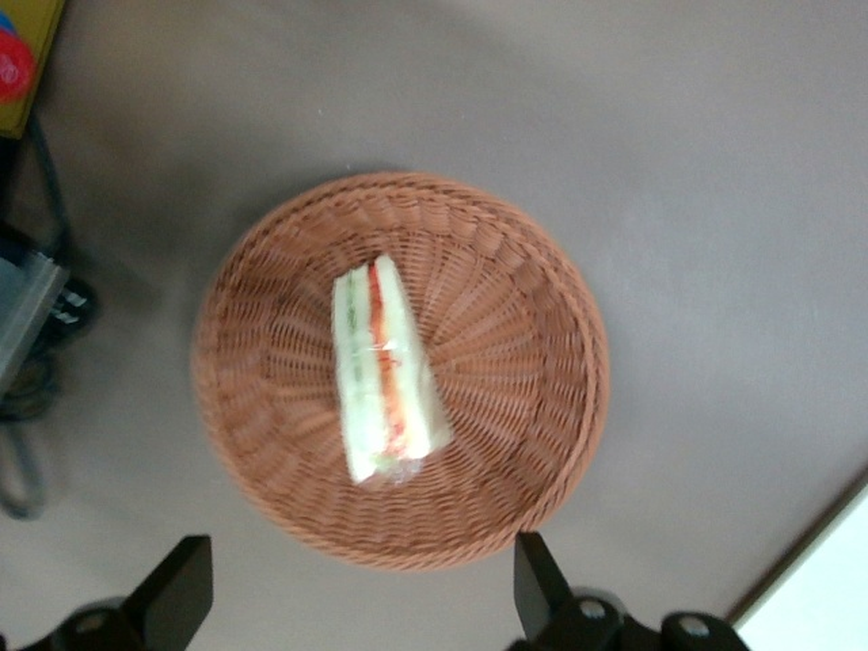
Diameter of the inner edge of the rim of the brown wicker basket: 27.4 centimeters
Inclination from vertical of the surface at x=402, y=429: 52°
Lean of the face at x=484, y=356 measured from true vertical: 85°
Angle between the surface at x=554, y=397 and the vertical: 27°
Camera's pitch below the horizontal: 77°
